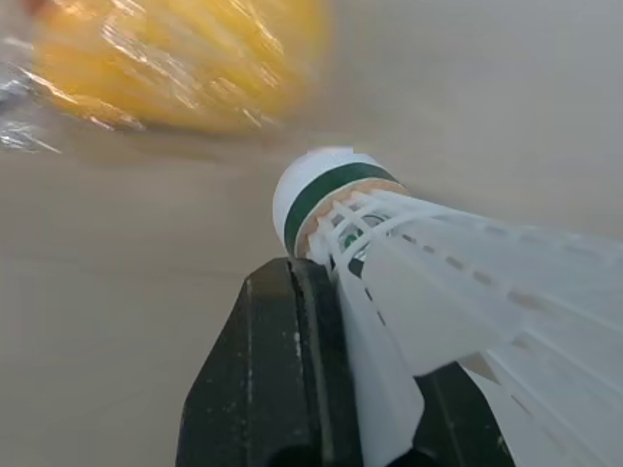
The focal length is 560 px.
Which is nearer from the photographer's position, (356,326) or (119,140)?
(356,326)

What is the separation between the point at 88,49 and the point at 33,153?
0.037 meters

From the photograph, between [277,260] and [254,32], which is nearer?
[277,260]

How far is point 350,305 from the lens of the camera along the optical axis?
7.5 centimetres

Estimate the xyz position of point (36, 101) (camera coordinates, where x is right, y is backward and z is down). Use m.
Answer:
(-0.078, -0.154, -0.038)

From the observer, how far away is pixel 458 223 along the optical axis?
3.57 inches

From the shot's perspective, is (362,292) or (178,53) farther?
(178,53)

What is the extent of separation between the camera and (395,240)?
0.086 m

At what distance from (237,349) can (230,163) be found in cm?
7.7

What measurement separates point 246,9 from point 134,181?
1.94 inches

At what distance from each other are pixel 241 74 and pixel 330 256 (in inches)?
2.34

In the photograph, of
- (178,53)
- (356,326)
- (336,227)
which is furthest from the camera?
(178,53)

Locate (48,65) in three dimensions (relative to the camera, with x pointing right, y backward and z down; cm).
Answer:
(-6.3, -12.8, -4.0)

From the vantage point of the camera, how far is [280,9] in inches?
5.14

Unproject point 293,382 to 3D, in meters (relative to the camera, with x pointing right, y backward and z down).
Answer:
(-0.002, -0.063, 0.016)

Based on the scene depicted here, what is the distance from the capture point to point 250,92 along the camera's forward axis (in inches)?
5.21

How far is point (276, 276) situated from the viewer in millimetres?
80

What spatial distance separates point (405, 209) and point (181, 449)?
0.172 ft

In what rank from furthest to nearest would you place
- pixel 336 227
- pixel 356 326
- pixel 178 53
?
pixel 178 53 > pixel 336 227 > pixel 356 326

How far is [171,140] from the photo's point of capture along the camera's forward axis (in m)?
0.143

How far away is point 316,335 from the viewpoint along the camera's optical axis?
0.226 feet

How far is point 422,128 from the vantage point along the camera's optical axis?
149 mm

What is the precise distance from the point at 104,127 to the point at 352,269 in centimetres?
9.6
